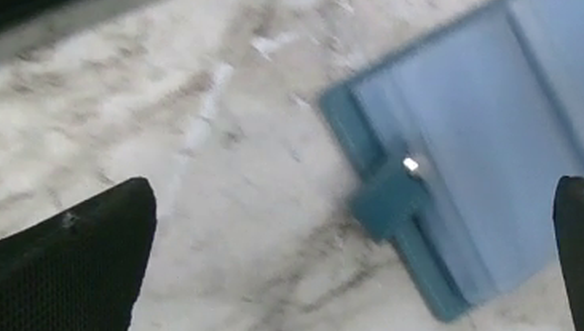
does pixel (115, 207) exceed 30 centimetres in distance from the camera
No.
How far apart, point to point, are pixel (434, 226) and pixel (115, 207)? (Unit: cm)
15.8 centimetres.
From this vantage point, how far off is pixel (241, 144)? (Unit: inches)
10.6 inches.
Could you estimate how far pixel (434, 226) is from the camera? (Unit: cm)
26.4 centimetres.
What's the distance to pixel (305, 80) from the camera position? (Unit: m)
0.269 metres.
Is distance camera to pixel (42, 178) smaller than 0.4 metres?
Yes.
